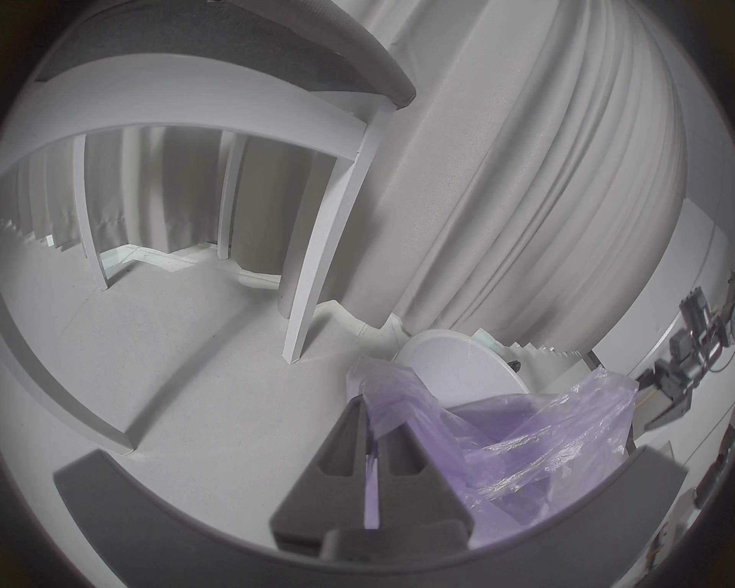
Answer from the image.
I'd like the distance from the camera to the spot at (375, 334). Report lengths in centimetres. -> ~53.4 centimetres.
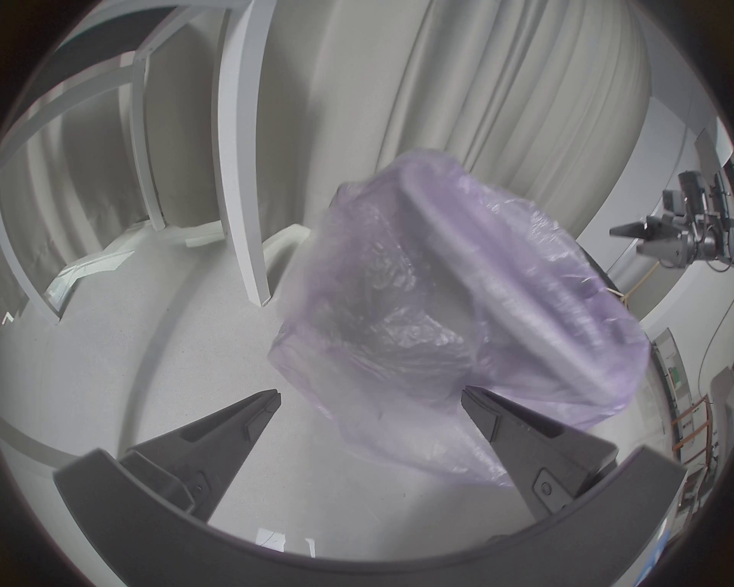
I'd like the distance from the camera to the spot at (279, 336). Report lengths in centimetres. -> ~26.8 centimetres.
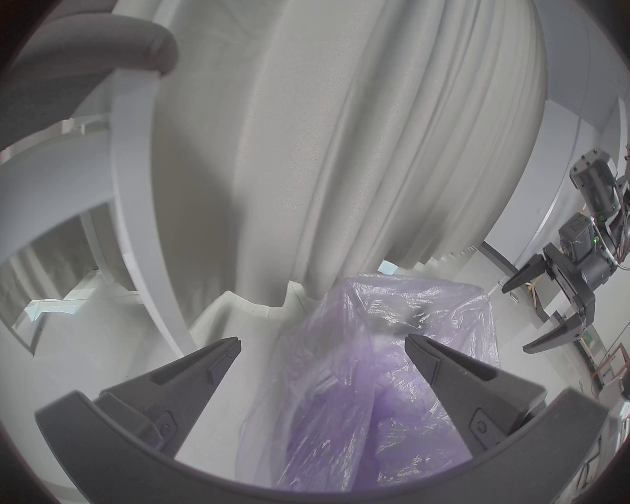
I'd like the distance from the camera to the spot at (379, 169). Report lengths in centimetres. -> ~30.3 centimetres.
